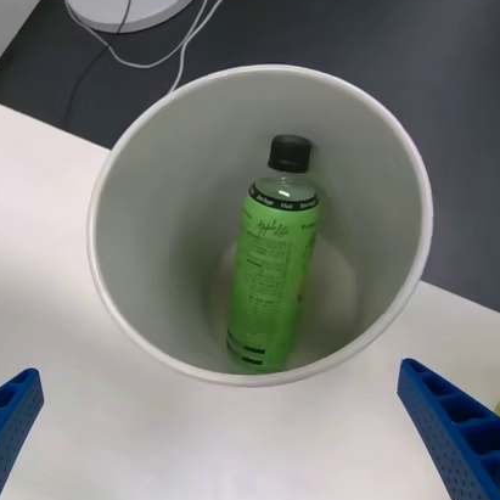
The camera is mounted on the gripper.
(1) Teleop here, how wide is the black cap so I can set the jaws? [cm] Return JSON.
Solution: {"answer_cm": 3.0}
(2) How far into the scene is the bottle at (279,229), counting from the camera? [cm] Return JSON.
Solution: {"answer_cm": 36.1}
(3) Could you tell me how far apart the black cap at (282,153) and the bottle at (279,229) really are? [cm] Return JSON.
Solution: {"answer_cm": 5.6}
(4) What distance is the black cap from the camera at? [cm] Return JSON.
Solution: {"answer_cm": 35.3}
